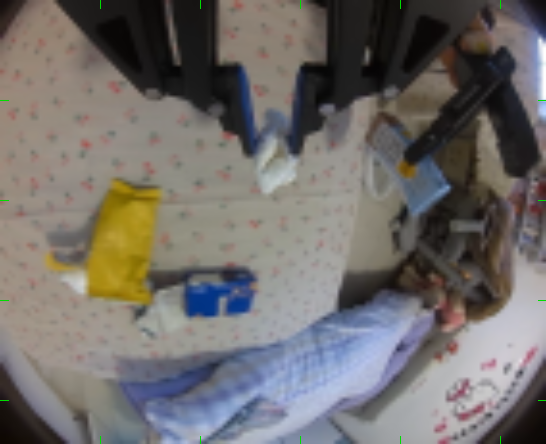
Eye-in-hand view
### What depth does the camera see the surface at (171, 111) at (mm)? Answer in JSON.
{"answer_mm": 173}

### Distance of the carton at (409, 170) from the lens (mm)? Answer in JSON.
{"answer_mm": 190}

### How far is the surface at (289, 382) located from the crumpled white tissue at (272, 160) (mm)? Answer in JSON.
{"answer_mm": 470}

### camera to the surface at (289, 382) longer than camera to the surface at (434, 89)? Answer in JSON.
{"answer": false}

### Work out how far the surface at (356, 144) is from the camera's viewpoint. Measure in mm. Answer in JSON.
{"answer_mm": 322}

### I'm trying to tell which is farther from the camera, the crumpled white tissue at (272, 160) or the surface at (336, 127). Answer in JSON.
{"answer": "surface at (336, 127)"}

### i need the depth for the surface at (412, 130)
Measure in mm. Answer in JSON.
{"answer_mm": 987}

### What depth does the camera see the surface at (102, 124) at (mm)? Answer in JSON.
{"answer_mm": 141}

